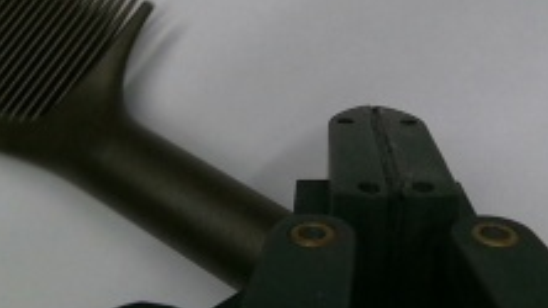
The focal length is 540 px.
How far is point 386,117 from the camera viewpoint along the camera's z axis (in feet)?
0.363

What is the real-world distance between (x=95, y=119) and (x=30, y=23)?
33 millimetres

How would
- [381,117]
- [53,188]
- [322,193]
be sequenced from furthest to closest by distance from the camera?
[53,188]
[381,117]
[322,193]

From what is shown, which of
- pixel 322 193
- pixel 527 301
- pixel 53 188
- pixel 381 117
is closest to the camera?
pixel 527 301

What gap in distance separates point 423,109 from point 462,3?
1.12 inches

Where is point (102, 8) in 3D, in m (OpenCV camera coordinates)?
(-0.042, -0.037, 0.140)

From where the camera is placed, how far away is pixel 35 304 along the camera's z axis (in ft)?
0.405

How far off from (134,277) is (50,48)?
55 mm

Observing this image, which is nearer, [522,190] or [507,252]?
[507,252]

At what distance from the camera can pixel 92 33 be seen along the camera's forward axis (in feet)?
0.436

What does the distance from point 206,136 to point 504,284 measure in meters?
0.080

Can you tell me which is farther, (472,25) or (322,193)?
(472,25)

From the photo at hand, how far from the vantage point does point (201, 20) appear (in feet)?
0.442

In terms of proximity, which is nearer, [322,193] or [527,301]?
[527,301]

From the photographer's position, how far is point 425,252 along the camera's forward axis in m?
0.077

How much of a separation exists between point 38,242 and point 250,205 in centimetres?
5.8

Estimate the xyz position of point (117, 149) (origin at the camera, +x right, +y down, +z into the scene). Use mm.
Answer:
(-32, -1, 115)

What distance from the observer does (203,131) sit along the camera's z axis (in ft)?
0.415

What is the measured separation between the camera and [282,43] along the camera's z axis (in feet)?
0.423

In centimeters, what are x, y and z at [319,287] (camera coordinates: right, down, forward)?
(0.5, 1.6, 6.3)

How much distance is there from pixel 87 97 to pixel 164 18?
0.095ft

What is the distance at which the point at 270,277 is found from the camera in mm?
65

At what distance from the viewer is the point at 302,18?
0.130 metres
